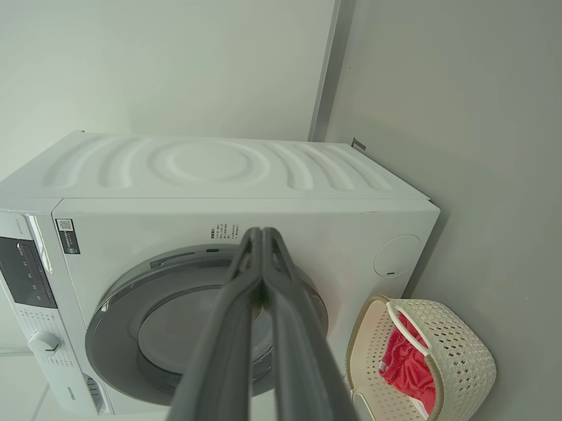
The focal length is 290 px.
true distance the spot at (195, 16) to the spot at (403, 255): 61.8 centimeters
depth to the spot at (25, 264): 28.6 centimeters
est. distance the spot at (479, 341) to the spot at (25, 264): 53.4 centimeters
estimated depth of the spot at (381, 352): 47.2 centimeters
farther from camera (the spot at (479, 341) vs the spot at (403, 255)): the spot at (403, 255)
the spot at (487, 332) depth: 36.4 centimeters
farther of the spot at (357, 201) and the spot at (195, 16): the spot at (195, 16)
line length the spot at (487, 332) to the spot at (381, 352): 16.0 centimeters
